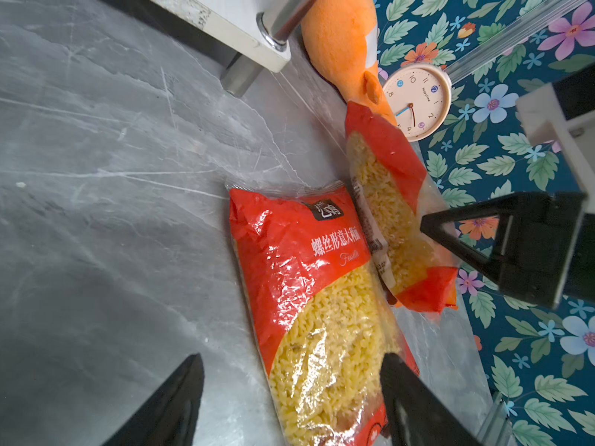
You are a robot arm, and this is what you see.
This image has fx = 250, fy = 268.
Is my end effector aligned on the wide red short-pasta bag seen at 327,330 inside 4 centimetres? Write 1 for yes and 0 for no. Answer: 0
